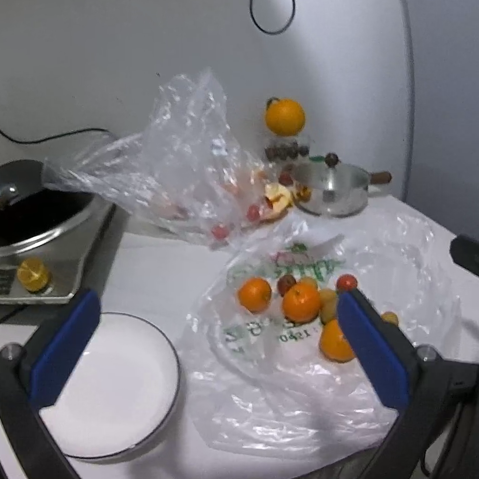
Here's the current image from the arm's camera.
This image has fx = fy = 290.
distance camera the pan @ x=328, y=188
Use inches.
Measured from the camera, the pan @ x=328, y=188 is 19.8 inches away.
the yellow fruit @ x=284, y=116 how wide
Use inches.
The true width of the yellow fruit @ x=284, y=116 is 3.8 inches.
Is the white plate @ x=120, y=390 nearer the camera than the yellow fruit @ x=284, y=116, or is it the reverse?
Weighing the white plate @ x=120, y=390 against the yellow fruit @ x=284, y=116 for camera distance, the nearer is the white plate.
